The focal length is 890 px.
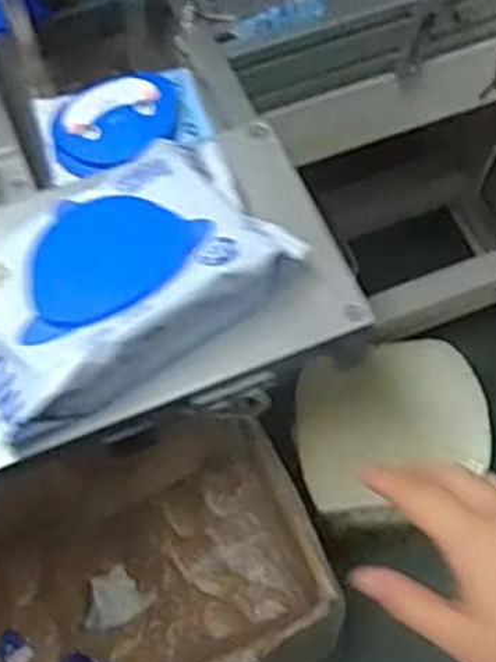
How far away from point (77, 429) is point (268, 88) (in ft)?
1.257

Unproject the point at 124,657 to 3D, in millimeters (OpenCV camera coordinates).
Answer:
(-186, 493, 1338)

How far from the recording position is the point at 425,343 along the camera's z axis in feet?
4.527

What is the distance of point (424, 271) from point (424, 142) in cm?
20.0

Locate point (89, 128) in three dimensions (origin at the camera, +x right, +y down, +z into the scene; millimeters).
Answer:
(-114, -146, 647)

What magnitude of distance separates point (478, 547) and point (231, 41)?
499 mm

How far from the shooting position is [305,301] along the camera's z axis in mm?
574

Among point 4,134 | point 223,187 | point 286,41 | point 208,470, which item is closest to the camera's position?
point 223,187

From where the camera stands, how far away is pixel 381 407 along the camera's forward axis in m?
1.343

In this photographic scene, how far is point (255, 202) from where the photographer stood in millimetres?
590

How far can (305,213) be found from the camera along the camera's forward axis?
0.604m

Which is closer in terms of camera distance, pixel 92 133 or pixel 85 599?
pixel 92 133

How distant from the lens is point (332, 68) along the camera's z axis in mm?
795

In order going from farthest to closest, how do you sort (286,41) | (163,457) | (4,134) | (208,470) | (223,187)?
1. (208,470)
2. (163,457)
3. (286,41)
4. (4,134)
5. (223,187)

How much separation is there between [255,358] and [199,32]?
29.5 cm

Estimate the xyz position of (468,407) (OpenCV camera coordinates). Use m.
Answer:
(0.331, 0.115, 1.315)

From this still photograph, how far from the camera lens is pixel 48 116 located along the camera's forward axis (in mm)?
662

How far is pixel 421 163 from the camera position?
1.416 meters

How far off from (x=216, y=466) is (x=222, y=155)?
894mm

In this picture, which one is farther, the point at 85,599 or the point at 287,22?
the point at 85,599

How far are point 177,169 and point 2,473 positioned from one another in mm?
212

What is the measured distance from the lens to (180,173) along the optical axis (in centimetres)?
53.6

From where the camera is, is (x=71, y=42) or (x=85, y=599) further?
(x=85, y=599)
